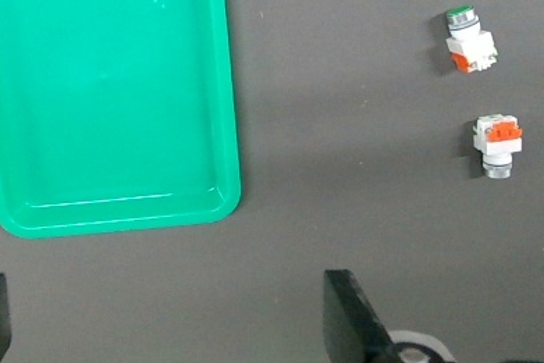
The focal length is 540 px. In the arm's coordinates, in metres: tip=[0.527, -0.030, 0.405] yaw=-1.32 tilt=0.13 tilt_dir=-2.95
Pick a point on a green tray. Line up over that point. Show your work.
Green tray: at (88, 7)
Where the gripper would land: (194, 78)
Gap right in the image ≈ -0.106 m
Gap up in the image ≈ 0.076 m
Image right, in the arm's axes = (cos(yaw), sin(yaw)) = (cos(-1.32), sin(-1.32)) = (0.248, -0.969)
Image up, in the arm's axes = (-sin(yaw), cos(yaw)) = (0.969, 0.248)
Move = gap right × image right + gap up × image up = -0.106 × (0.248, -0.969) + 0.076 × (0.969, 0.248) = (0.047, 0.122) m
Target = tip + move = (0.527, -0.030) + (0.047, 0.122) = (0.574, 0.092) m
Length of the move = √(0.047² + 0.122²) = 0.131 m
Lined up before moving (within 0.02 m)? 0.131 ≥ 0.02, so no
